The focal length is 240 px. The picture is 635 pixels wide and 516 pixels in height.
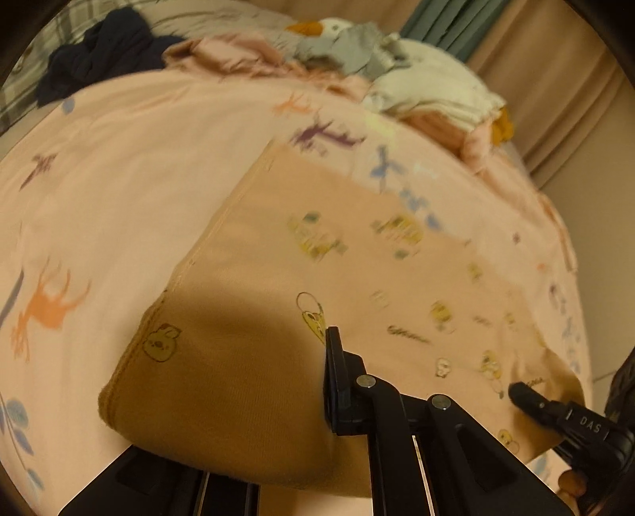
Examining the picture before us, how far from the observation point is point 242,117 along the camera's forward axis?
233mm

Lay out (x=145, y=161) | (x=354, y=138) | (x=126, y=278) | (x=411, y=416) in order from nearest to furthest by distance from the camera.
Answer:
(x=411, y=416)
(x=126, y=278)
(x=145, y=161)
(x=354, y=138)

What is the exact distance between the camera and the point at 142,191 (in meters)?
0.142

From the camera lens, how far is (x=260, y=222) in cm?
16.0

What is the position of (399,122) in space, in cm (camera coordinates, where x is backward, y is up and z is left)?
(-39.3, 29.3, -16.2)

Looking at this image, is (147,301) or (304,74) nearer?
(147,301)

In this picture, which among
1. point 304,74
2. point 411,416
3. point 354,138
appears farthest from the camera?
point 304,74

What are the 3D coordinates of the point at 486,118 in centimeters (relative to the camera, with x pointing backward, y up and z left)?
(-32.6, 30.7, -33.9)

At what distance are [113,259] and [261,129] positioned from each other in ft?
0.660

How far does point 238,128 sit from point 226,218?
0.137 m

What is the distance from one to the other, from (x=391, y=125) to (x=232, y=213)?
34.2cm

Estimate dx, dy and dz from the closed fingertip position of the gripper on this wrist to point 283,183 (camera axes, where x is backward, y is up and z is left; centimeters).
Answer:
(-6.0, 10.7, 2.7)

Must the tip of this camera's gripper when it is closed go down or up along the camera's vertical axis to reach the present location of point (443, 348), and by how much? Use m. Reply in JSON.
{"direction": "down", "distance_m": 0.028}

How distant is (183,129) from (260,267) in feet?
0.598

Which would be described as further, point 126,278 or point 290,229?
point 290,229

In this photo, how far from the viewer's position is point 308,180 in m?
0.201

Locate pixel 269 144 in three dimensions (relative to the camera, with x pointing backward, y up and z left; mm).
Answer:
(-219, 128, 47)

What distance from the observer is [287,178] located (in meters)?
0.196

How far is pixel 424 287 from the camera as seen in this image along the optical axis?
18.9cm

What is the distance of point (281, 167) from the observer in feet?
0.664

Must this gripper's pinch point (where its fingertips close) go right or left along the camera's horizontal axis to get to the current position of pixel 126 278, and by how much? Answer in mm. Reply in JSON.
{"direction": "left", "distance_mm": 110}

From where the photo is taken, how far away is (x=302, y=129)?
26.3cm

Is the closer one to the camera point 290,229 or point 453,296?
point 290,229

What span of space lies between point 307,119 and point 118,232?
27.0 cm

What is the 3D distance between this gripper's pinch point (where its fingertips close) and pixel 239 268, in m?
0.057

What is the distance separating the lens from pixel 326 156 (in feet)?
0.807
